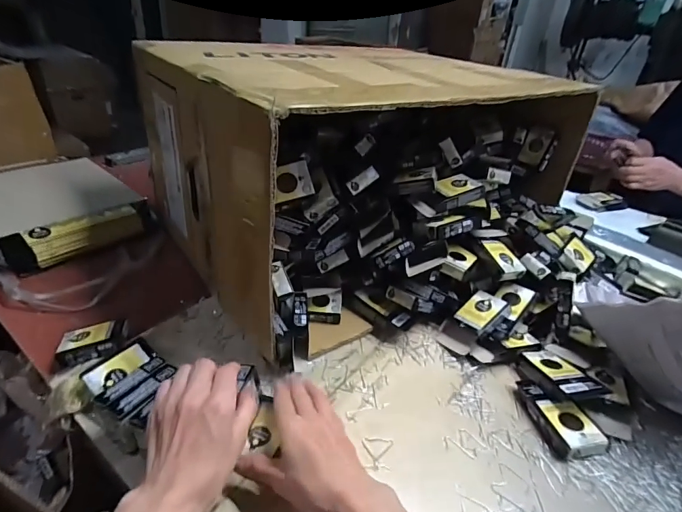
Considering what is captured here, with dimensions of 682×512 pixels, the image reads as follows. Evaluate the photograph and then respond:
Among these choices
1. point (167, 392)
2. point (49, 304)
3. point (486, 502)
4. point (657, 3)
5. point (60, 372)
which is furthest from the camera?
point (657, 3)

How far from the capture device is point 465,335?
55.4 cm

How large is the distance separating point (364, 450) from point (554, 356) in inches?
11.26

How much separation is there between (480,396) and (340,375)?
0.175 m

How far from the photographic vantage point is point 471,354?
1.780ft

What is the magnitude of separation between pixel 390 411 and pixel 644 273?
562 millimetres

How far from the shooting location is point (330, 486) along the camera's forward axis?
0.992ft

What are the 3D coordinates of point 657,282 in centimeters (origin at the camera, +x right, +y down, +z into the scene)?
(55.4, 4.5, 71.2)

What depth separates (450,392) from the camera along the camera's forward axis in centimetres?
50.1

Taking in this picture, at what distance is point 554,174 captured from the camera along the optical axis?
2.409 ft

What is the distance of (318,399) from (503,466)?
0.683ft

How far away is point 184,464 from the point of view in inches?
11.80

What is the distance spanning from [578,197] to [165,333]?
1.050 metres

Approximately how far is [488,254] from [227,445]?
42.3 cm

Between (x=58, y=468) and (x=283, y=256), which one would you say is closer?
(x=283, y=256)

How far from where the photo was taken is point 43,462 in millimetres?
598

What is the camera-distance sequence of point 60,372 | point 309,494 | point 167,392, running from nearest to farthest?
point 309,494
point 167,392
point 60,372

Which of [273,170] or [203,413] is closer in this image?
[203,413]

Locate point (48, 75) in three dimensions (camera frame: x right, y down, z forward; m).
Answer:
(-1.638, -1.009, 2.205)

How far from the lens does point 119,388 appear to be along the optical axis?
0.386 m

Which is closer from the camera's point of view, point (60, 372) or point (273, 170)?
point (273, 170)

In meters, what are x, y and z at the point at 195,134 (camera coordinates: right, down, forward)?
(-0.178, -0.148, 0.484)

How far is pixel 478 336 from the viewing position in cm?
54.5
